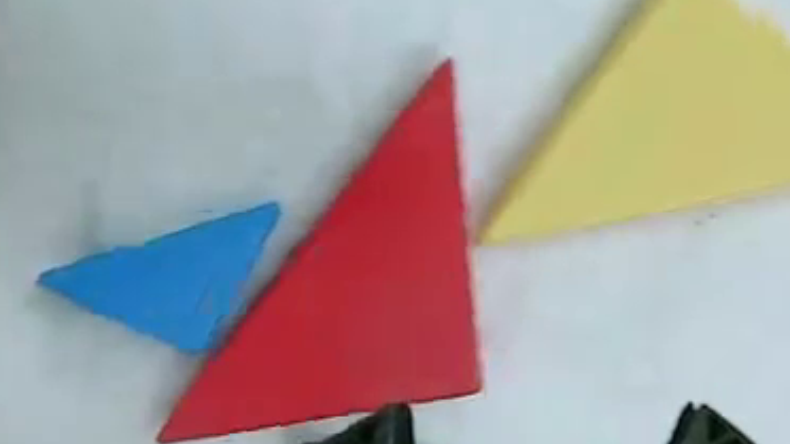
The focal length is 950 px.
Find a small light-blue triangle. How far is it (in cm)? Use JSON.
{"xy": [175, 287], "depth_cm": 18.7}
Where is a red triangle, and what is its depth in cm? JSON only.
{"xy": [362, 326], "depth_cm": 19.4}
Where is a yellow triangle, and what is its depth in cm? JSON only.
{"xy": [701, 111], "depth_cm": 19.3}
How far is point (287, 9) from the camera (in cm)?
18.7
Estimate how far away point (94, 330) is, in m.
0.196
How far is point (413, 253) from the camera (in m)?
0.192
